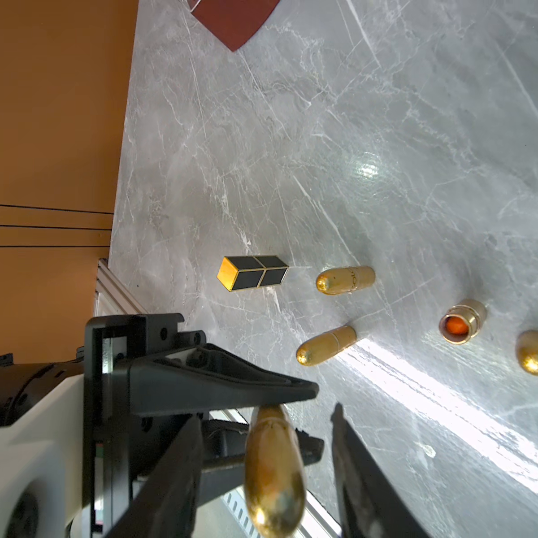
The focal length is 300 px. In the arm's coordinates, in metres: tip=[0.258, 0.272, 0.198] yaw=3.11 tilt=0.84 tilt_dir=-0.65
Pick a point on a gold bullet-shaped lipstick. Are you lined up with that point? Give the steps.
Gold bullet-shaped lipstick: pixel (274, 480)
Spot straight below the gripper: (431, 331)
Gap right in the image ≈ 0.005 m (measured parallel to the ground, though from here the point appears left of the landing spot)
Gap up in the image ≈ -0.010 m
Image right, in the arm's axes = (cos(yaw), sin(yaw)) = (cos(3.11), sin(3.11)) = (-1.000, 0.032)
Image up, in the arm's axes = (-sin(yaw), cos(yaw)) = (-0.032, -1.000)
Move = gap right × image right + gap up × image up = 0.005 × (-1.000, 0.032) + (-0.010) × (-0.032, -1.000) = (-0.005, 0.010) m
Target = tip + move = (0.258, 0.272) + (-0.005, 0.010) = (0.253, 0.282) m
Distance to move = √((-0.005)² + 0.010²) = 0.011 m
Lined up (within 0.02 m)? 0.011 < 0.02, so yes
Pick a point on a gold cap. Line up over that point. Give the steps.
Gold cap: pixel (534, 344)
Spot straight below the gripper: (431, 331)
Gap right in the image ≈ 0.061 m
Gap up in the image ≈ 0.007 m (measured parallel to the ground, though from here the point appears below the landing spot)
Image right, in the arm's axes = (cos(yaw), sin(yaw)) = (cos(3.11), sin(3.11)) = (-1.000, 0.032)
Image up, in the arm's axes = (-sin(yaw), cos(yaw)) = (-0.032, -1.000)
Move = gap right × image right + gap up × image up = 0.061 × (-1.000, 0.032) + 0.007 × (-0.032, -1.000) = (-0.061, -0.005) m
Target = tip + move = (0.258, 0.272) + (-0.061, -0.005) = (0.197, 0.267) m
Distance to move = √((-0.061)² + (-0.005)²) = 0.061 m
Lined up before the move (within 0.02 m)? 0.061 ≥ 0.02, so no
